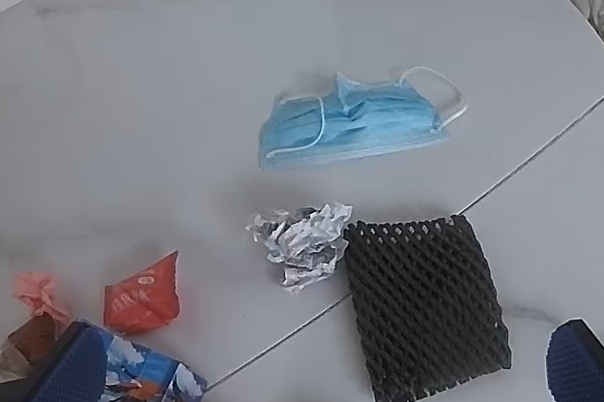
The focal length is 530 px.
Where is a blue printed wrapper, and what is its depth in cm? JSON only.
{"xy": [146, 382], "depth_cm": 31.7}
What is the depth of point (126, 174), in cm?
46.9
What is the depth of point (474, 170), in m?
0.439
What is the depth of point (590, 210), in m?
0.403
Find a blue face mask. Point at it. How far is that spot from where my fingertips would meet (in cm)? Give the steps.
Where the fingertips would meet: at (329, 324), depth: about 12.9 cm
Blue face mask: at (358, 121), depth: about 45.1 cm
Ahead = object depth - fingertip depth = 45.1 - 12.9 = 32.2 cm
Right of the fingertips: about 2.7 cm
Down from the fingertips: about -8.5 cm
Straight-line distance = sqrt(ahead^2 + right^2 + down^2) = sqrt(32.2^2 + 2.7^2 + (-8.5)^2) = 33.4 cm
